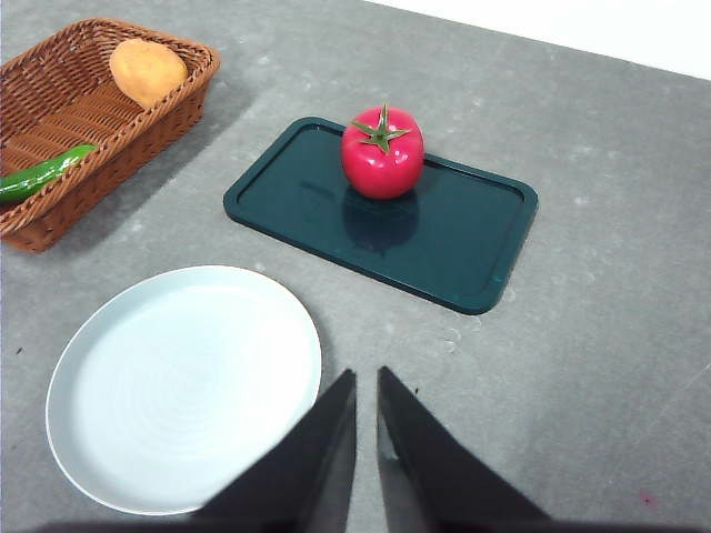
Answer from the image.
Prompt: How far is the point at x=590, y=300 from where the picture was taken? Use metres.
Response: 0.414 m

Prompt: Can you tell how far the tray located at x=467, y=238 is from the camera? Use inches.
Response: 17.7 in

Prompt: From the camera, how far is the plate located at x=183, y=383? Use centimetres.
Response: 36.0 cm

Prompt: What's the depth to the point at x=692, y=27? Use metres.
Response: 0.589 m

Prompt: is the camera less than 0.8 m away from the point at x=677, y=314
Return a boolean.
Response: true

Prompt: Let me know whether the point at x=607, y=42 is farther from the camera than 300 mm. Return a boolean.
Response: true

